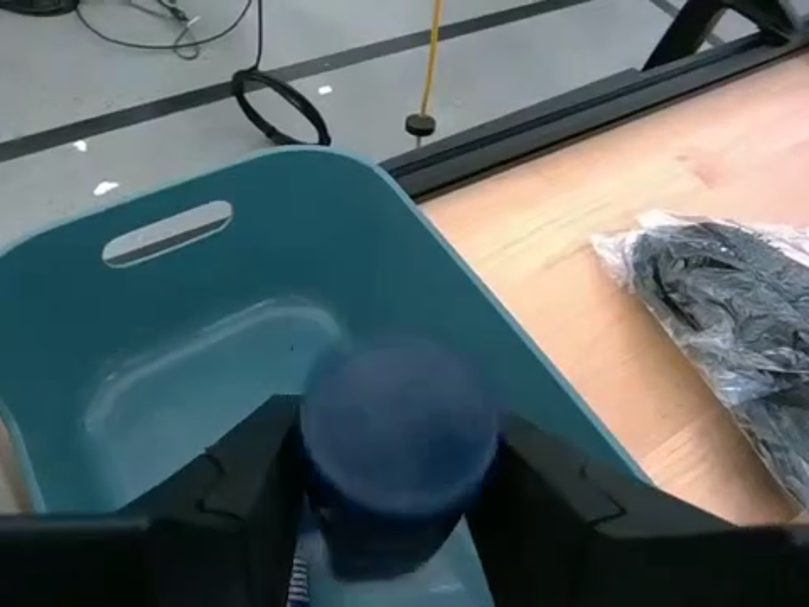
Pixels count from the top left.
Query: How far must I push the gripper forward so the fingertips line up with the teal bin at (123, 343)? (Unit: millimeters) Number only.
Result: 97
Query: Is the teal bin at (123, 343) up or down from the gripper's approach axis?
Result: down
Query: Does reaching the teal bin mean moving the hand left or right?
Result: left
